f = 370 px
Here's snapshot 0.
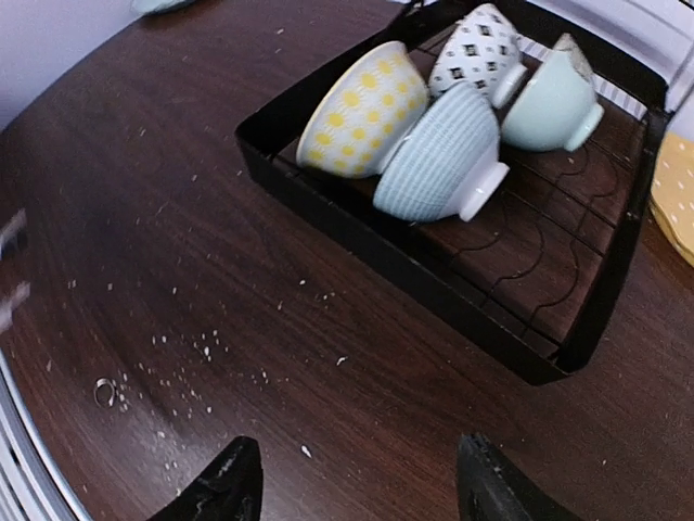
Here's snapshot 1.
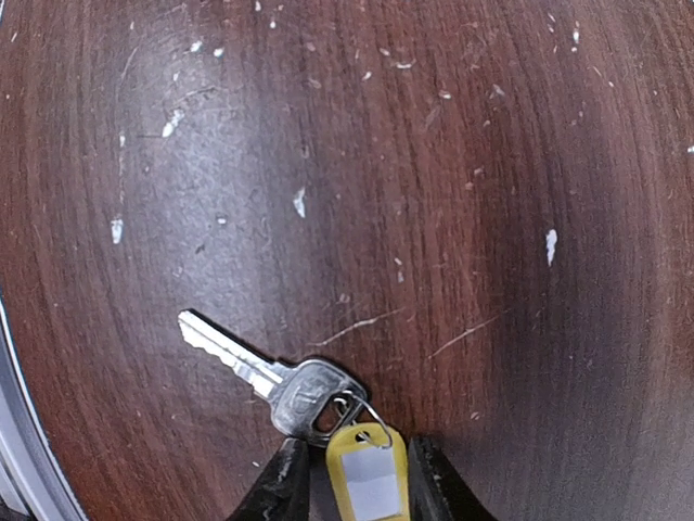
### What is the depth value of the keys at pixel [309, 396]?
About 9.0 centimetres

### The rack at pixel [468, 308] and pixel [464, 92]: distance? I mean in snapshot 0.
About 12.9 centimetres

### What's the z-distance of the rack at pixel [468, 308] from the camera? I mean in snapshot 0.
About 19.5 centimetres

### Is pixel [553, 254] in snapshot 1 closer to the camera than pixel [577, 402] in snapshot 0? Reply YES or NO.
YES

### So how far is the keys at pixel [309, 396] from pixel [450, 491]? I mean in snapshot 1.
About 4.3 centimetres

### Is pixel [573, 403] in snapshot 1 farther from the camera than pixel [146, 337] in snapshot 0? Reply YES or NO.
NO

